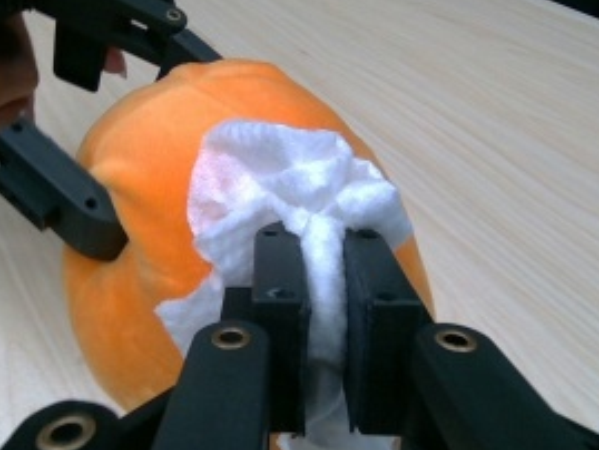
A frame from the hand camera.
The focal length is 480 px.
Quick sanity check: the crumpled white wipe near <292, 194> more than 5 cm out from the camera? True or false? -> True.
quick q: the surface at <528, 7> under 100 cm from the cam? True or false? -> True.
Can you tell how far the surface at <546, 212> is from the camera? (Unit: centimeters) Leave out the unit. -> 28.6
